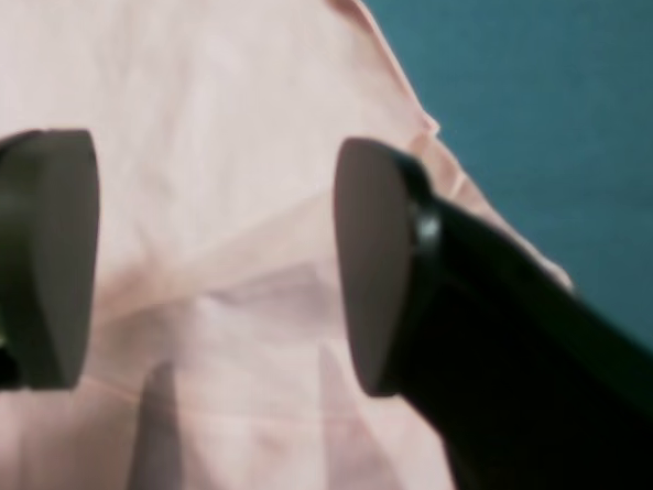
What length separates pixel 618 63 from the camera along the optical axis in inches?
7.68

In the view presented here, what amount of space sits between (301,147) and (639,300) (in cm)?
10.5

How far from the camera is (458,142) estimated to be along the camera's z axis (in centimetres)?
19.5

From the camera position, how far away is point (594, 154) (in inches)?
7.56

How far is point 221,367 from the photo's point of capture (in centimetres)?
19.7

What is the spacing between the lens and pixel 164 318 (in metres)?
0.199

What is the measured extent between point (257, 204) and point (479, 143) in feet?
0.232

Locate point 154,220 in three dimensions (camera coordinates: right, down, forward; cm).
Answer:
(-5.9, -0.8, 20.0)

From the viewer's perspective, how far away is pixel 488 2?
20.0cm

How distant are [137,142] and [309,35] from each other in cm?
7.0

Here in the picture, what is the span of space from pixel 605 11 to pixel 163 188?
0.485 ft

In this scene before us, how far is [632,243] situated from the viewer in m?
0.189

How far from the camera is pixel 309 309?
0.194 m

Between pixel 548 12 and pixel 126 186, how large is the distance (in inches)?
5.77

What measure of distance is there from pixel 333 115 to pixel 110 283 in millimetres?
93

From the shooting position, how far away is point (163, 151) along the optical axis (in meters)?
0.201

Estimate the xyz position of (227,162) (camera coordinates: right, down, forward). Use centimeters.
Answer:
(-3.4, -2.8, 19.9)

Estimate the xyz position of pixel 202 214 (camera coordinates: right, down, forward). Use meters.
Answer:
(-0.042, -0.010, 0.198)
